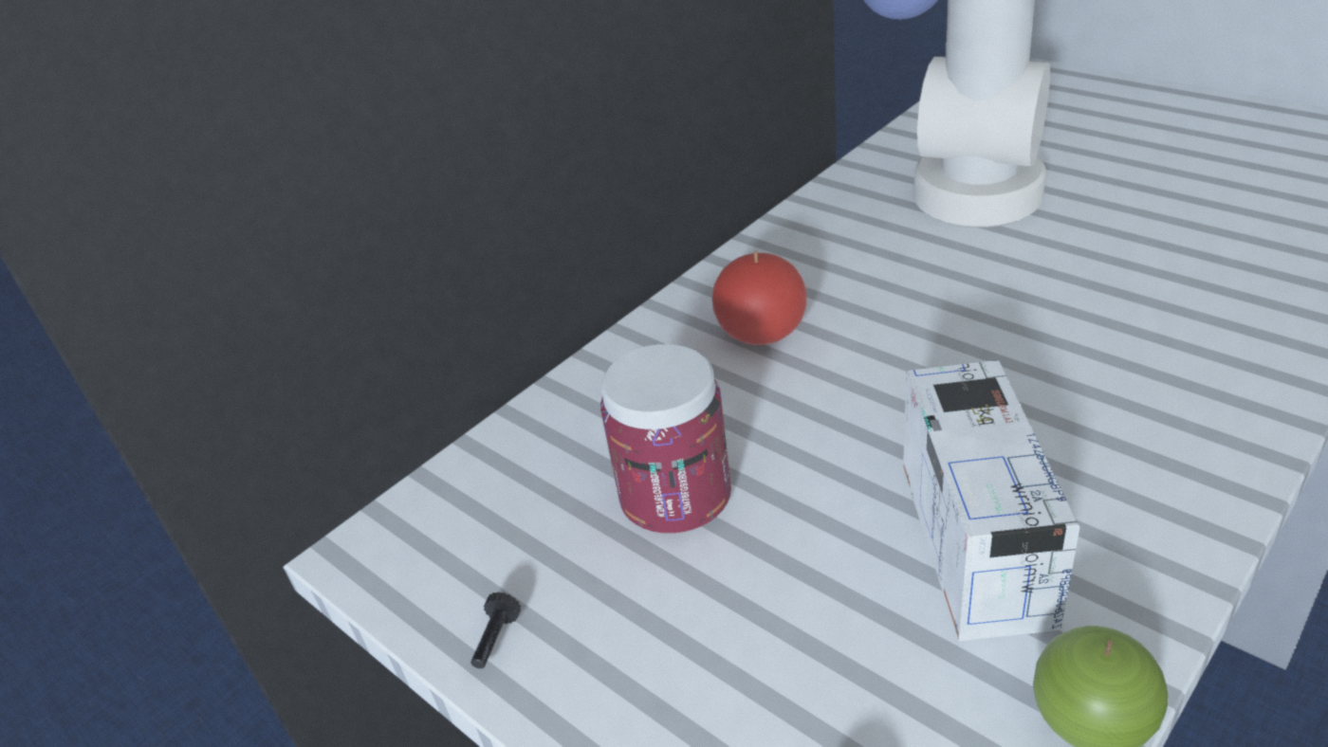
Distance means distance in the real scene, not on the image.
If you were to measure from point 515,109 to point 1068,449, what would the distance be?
666 mm

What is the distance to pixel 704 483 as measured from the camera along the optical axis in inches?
27.95

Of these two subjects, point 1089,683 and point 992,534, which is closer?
point 1089,683

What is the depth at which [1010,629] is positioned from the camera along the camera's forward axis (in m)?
0.632

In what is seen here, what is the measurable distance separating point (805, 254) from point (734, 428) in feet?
0.851

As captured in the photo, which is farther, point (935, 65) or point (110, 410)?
point (935, 65)

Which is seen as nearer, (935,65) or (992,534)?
(992,534)

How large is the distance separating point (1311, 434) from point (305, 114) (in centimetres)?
85.1

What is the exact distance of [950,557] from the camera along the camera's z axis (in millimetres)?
631

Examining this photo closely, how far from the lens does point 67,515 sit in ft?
7.111

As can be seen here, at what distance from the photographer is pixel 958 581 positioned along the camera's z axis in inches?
24.29

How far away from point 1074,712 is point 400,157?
0.776 metres

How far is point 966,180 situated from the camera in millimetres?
1006

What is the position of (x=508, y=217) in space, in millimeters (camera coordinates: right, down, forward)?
(-173, -174, 1150)

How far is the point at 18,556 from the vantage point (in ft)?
6.838

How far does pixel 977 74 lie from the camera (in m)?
0.934

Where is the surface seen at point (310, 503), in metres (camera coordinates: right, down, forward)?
(-0.369, 0.136, 1.077)
